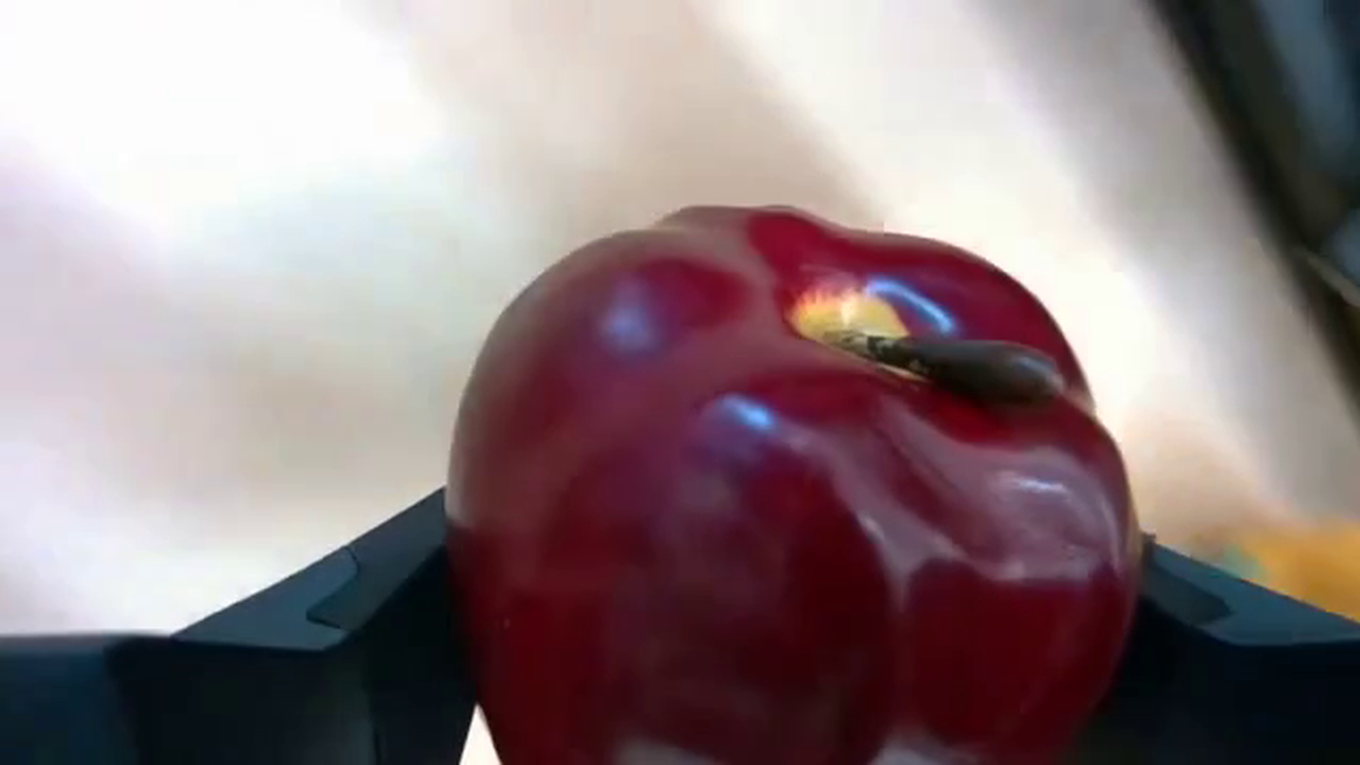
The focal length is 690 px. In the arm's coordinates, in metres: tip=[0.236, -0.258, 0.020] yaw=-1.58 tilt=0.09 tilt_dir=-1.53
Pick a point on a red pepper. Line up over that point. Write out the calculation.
Red pepper: pixel (795, 538)
Where the gripper would land: (722, 428)
Error right in the picture ≈ -0.006 m (measured in the arm's xy plane; from this camera angle, the point appears right of the landing spot)
Error up in the picture ≈ 0.025 m (measured in the arm's xy plane; from this camera angle, the point appears below the landing spot)
Picture right, in the arm's axes = (cos(yaw), sin(yaw)) = (cos(-1.58), sin(-1.58)) = (-0.009, -1.000)
Picture up, in the arm's axes = (-sin(yaw), cos(yaw)) = (1.000, -0.009)
Move = error right * picture right + error up * picture up = -0.006 * (-0.009, -1.000) + 0.025 * (1.000, -0.009) = (0.025, 0.006) m
Goal = tip + move = (0.236, -0.258) + (0.025, 0.006) = (0.261, -0.252) m
Distance to move = sqrt(0.025^2 + 0.006^2) = 0.026 m
Already lined up (within 0.02 m)? 0.026 >= 0.02, so no
